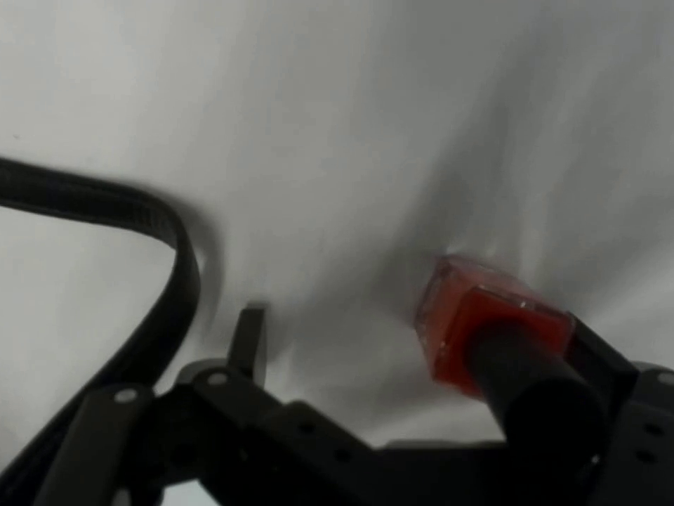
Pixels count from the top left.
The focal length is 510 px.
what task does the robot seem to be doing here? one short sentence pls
It seems to be picking up or handling an object with its gripper.
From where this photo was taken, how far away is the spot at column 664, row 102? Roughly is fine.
16 cm.
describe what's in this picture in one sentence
A close-up, slightly blurry view of a black gripper next to a shiny red block-like object with a dark cylindrical part in front of it, over a pale surface with a black strap or cable on the left.
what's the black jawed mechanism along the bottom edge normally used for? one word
Gripping
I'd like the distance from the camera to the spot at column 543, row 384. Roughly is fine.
Approximately 11 cm.
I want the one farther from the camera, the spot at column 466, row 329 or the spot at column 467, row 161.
Probably the spot at column 467, row 161.
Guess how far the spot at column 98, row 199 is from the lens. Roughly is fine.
It's about 15 cm away.
